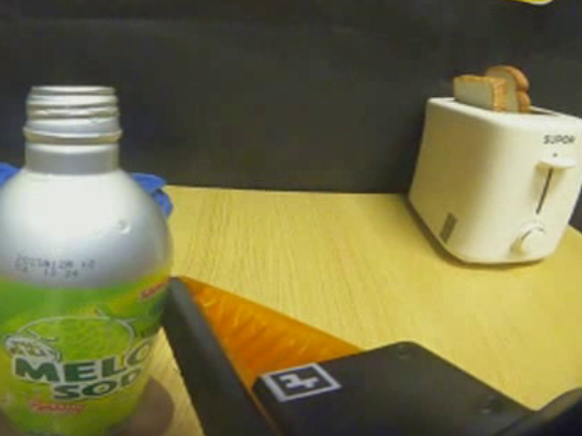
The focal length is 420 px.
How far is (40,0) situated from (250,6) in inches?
8.69

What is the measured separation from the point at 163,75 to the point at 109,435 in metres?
0.38

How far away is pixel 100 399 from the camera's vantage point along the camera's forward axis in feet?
0.41

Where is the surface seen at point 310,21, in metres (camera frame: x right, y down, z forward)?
(0.040, -0.214, 0.388)

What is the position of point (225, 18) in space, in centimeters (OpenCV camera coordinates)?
(-4.9, -21.8, 37.1)

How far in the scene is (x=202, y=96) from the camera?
0.42 meters

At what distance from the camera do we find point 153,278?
119mm

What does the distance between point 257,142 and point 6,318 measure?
0.39 meters

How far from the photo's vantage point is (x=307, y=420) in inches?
3.01

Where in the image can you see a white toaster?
[503, 178]

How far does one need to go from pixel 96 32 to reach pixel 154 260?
0.36 metres

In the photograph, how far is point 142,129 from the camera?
0.43 m

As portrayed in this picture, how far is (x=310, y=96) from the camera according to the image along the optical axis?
43.9 centimetres

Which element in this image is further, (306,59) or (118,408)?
(306,59)

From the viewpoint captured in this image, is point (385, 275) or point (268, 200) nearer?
point (385, 275)

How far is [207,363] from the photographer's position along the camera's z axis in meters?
0.10

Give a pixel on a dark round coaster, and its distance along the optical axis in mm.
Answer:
(149, 428), 170 mm

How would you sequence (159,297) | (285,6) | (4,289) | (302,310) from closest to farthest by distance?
(4,289) < (159,297) < (302,310) < (285,6)

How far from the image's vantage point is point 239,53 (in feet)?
1.30
